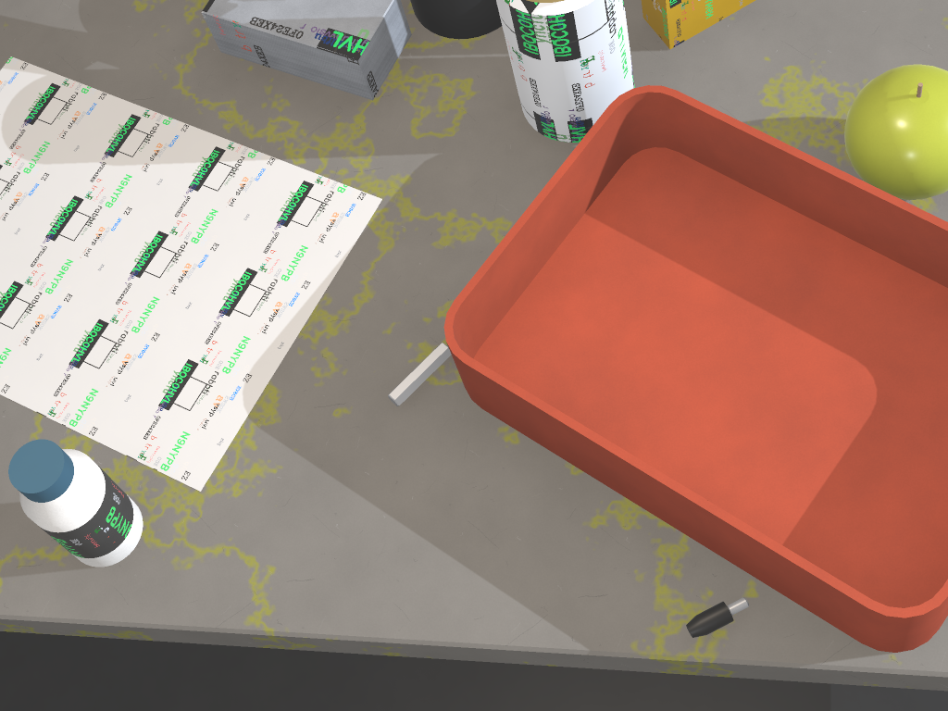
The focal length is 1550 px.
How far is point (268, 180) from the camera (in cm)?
96.6
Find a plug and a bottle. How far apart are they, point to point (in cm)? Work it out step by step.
Plug: at (715, 617), depth ≈ 78.4 cm
Bottle: at (75, 503), depth ≈ 80.5 cm
Gap across the image ≈ 33.3 cm
Depth gap = 80.5 − 78.4 = 2.1 cm
Total distance = √(gap across the image² + depth gap²) = √(33.3² + 2.1²) = 33.4 cm
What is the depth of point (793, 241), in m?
0.88
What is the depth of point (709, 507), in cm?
76.0
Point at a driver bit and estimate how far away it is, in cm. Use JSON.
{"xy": [419, 374], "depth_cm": 87.7}
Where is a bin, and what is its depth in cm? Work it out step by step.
Pixel: (734, 355)
Edge pixels: (662, 519), (869, 184)
Apparent size = √((869 − 662)² + (519 − 184)²) = 394 px
Real size ≈ 20.9 cm
Distance from the camera = focal length × real size / apparent size = 1550 × 20.9 / 394 = 82.2 cm
